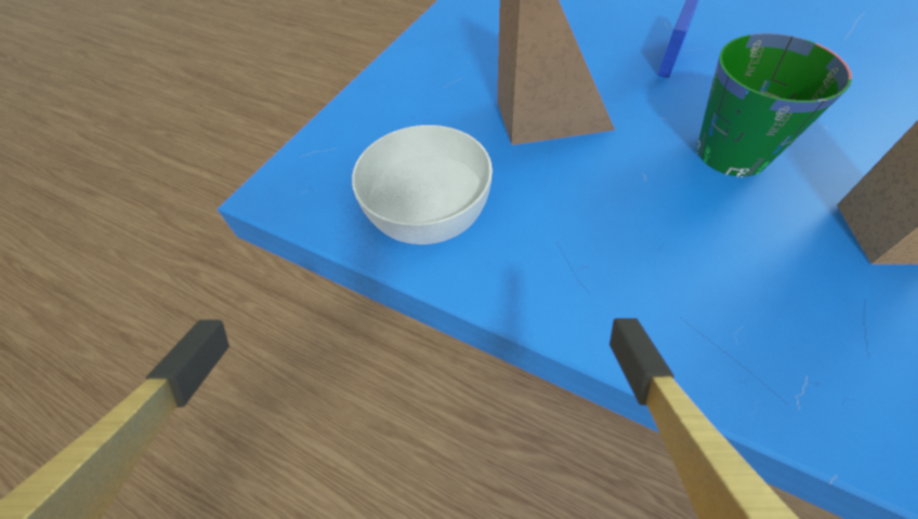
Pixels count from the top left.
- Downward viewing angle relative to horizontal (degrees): 55 degrees
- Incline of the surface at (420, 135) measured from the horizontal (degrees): 84 degrees
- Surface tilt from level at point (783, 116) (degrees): 81 degrees
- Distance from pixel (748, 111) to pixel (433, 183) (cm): 16.1 centimetres
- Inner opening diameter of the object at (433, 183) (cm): 7.1 centimetres
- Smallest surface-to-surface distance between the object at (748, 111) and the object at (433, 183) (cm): 11.9 centimetres
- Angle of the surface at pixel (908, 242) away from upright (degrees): 0 degrees
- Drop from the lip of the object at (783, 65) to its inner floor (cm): 4.9 centimetres
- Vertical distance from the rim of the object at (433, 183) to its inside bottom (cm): 1.9 centimetres
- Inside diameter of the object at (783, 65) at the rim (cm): 5.5 centimetres
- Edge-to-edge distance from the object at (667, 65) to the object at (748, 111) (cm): 5.0 centimetres
